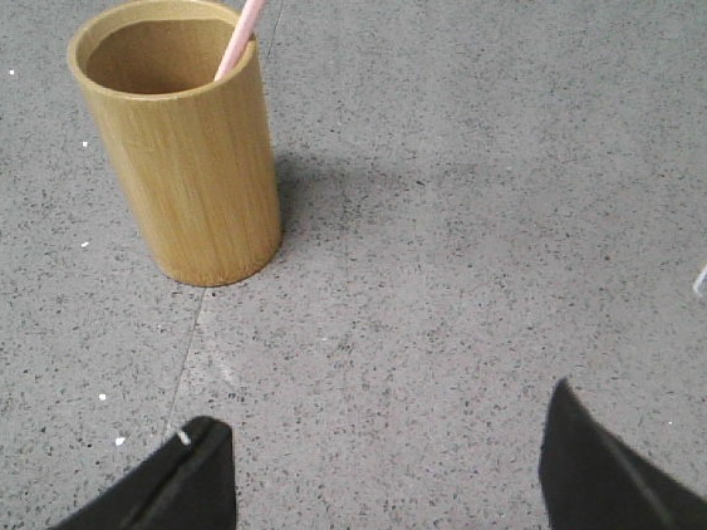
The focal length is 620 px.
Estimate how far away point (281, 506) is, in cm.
28.8
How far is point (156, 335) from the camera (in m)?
0.341
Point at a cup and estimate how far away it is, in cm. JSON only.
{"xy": [183, 135], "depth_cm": 26.9}
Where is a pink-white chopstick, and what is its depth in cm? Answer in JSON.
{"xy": [248, 25], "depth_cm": 27.4}
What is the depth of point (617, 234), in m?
0.386
